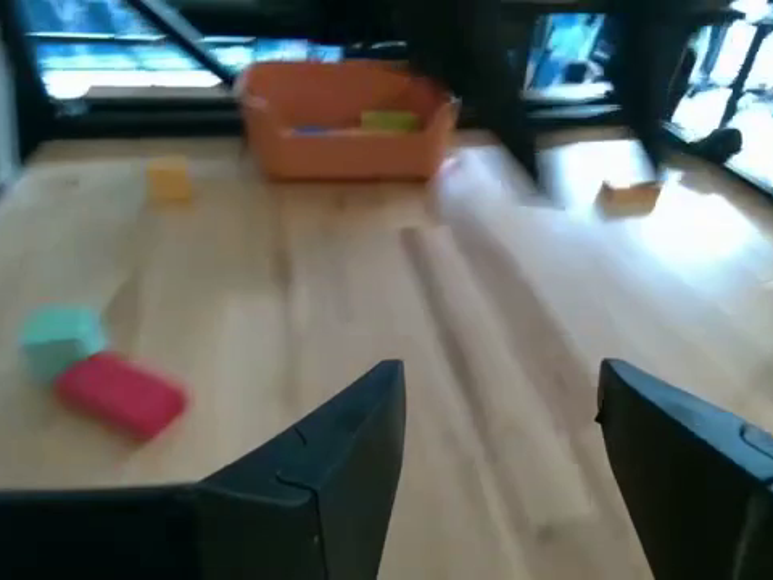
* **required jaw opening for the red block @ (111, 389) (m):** 0.032
